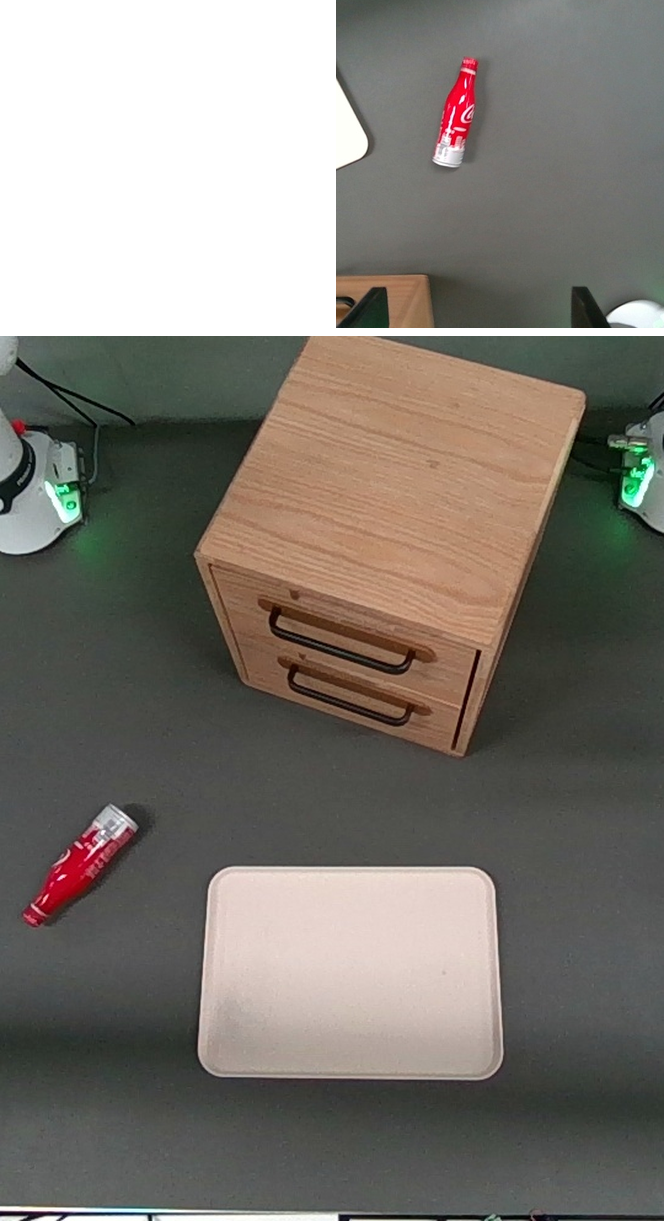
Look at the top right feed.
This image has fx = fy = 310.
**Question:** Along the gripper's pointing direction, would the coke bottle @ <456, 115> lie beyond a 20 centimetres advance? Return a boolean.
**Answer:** True

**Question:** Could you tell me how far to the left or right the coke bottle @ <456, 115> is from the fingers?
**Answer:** 59 millimetres left.

